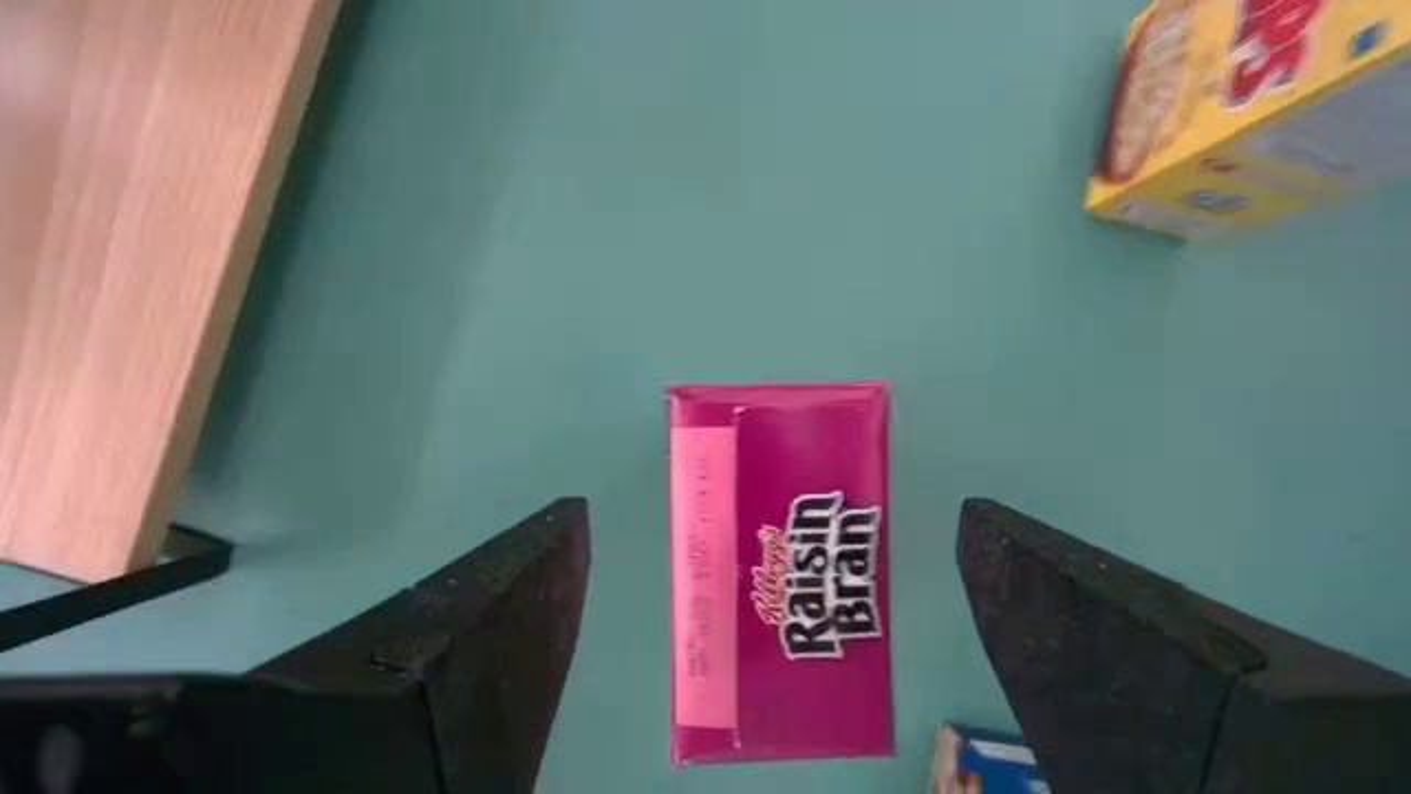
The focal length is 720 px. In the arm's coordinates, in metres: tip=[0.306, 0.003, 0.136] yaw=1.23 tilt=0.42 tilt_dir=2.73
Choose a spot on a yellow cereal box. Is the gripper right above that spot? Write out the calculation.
Yellow cereal box: at (1262, 102)
Going straight down, the gripper lands at: (765, 517)
Gap right in the image ≈ 0.131 m
Gap up in the image ≈ 0.100 m
Image right, in the arm's axes = (cos(yaw), sin(yaw)) = (cos(1.23), sin(1.23)) = (0.334, 0.942)
Image up, in the arm's axes = (-sin(yaw), cos(yaw)) = (-0.942, 0.334)
Move = gap right × image right + gap up × image up = 0.131 × (0.334, 0.942) + 0.100 × (-0.942, 0.334) = (-0.050, 0.157) m
Target = tip + move = (0.306, 0.003) + (-0.050, 0.157) = (0.256, 0.160) m
Distance to move = √((-0.050)² + 0.157²) = 0.165 m
Lined up (within 0.02 m)? 0.165 ≥ 0.02, so no
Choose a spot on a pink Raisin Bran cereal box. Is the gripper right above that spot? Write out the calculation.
Pink Raisin Bran cereal box: at (781, 598)
Going straight down, the gripper lands at: (765, 517)
Gap right in the image ≈ 0.003 m
Gap up in the image ≈ -0.014 m
Image right, in the arm's axes = (cos(yaw), sin(yaw)) = (cos(1.23), sin(1.23)) = (0.334, 0.942)
Image up, in the arm's axes = (-sin(yaw), cos(yaw)) = (-0.942, 0.334)
Move = gap right × image right + gap up × image up = 0.003 × (0.334, 0.942) + (-0.014) × (-0.942, 0.334) = (0.014, -0.002) m
Target = tip + move = (0.306, 0.003) + (0.014, -0.002) = (0.320, 0.001) m
Distance to move = √(0.014² + (-0.002)²) = 0.014 m
Lined up (within 0.02 m)? 0.014 < 0.02, so yes
